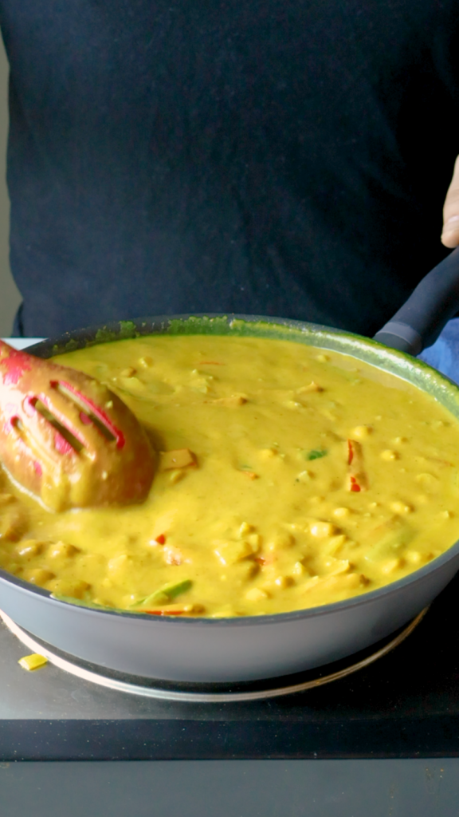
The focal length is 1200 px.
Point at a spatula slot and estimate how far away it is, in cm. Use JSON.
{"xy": [91, 413], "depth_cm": 71.4}
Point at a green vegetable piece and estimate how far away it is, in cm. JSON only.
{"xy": [165, 593], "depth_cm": 63.8}
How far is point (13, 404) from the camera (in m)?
0.722
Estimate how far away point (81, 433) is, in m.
0.701
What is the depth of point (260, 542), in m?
0.679
